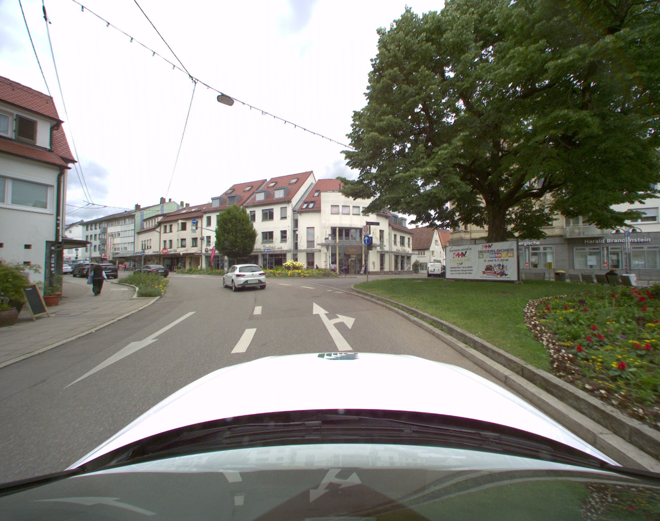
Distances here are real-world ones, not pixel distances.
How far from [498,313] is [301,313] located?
495 cm

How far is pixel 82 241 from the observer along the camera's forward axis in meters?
10.6

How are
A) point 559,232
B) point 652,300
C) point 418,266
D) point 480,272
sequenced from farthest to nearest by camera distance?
point 418,266, point 559,232, point 480,272, point 652,300

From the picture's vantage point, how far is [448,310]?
6046 mm

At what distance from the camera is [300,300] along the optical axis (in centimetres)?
958

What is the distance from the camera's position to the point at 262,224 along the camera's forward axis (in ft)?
117

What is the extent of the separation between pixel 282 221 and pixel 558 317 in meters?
32.5

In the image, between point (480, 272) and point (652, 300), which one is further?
point (480, 272)

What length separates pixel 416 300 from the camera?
759 cm

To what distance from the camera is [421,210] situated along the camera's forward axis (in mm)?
13516

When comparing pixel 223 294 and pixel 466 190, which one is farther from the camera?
pixel 223 294

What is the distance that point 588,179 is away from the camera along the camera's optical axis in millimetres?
8980

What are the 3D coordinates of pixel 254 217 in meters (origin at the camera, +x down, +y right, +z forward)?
(-6.35, -12.25, 37.82)

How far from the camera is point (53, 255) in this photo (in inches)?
383

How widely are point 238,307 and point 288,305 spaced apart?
1.76 m

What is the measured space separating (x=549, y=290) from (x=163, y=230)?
179ft

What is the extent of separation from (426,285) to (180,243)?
44.4m

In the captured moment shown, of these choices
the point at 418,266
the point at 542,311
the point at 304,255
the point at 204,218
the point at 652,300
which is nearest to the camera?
the point at 542,311

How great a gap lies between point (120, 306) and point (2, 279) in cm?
345

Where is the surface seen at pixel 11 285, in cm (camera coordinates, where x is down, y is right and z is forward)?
(67, -842, 644)

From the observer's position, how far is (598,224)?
11424mm

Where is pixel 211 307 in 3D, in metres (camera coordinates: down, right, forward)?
(1.72, -4.37, 8.77)

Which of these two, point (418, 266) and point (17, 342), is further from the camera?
point (418, 266)
